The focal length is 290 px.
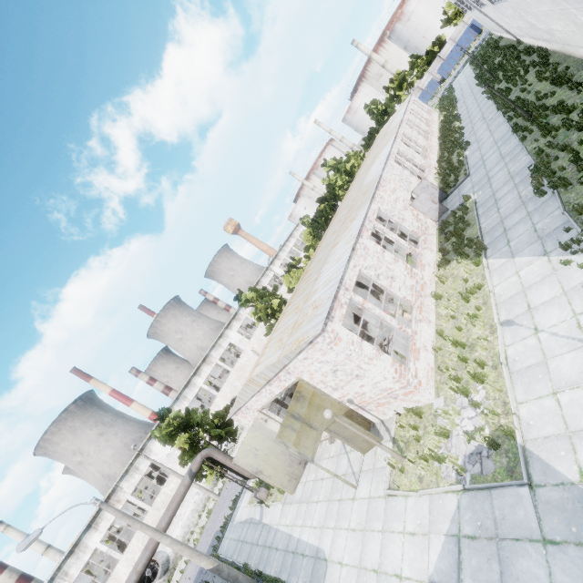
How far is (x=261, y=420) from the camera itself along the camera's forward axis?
1678cm

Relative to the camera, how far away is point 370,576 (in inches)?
349

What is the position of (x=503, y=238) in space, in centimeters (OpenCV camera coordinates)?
(905, -228, 1245)

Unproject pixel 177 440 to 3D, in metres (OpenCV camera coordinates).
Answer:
(-8.01, 10.43, 20.42)

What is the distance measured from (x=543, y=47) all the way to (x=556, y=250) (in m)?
19.9

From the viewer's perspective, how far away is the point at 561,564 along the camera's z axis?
538 cm

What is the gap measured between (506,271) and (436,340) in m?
3.73

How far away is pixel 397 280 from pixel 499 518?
9400 millimetres

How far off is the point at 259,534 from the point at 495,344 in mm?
16990

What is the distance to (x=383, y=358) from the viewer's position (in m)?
10.8

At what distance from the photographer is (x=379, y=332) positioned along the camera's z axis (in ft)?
58.9

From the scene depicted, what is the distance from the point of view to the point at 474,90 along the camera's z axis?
3175 centimetres

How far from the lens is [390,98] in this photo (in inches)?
2731

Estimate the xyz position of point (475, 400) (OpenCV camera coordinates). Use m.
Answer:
(5.51, 3.25, 8.70)

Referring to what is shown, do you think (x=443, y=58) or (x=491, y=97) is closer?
(x=491, y=97)

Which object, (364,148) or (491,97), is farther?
(364,148)

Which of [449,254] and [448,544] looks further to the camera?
[449,254]

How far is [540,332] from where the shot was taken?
27.6 feet

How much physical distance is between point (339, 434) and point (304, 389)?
2.28 meters

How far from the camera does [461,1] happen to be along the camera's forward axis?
30.3 meters

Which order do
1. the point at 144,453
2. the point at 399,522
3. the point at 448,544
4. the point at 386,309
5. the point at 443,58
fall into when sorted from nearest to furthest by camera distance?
the point at 448,544 → the point at 399,522 → the point at 386,309 → the point at 144,453 → the point at 443,58

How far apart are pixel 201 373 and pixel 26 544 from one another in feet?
96.4

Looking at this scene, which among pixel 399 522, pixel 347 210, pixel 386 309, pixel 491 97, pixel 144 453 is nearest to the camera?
pixel 399 522
